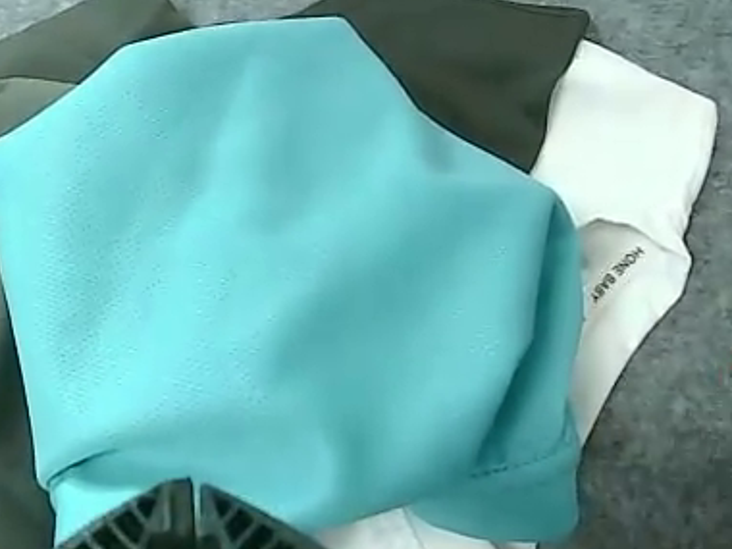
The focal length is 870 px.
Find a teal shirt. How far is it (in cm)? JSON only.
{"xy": [286, 295], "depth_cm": 21.0}
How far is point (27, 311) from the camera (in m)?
0.219
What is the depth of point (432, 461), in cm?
20.6
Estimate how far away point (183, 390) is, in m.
0.206
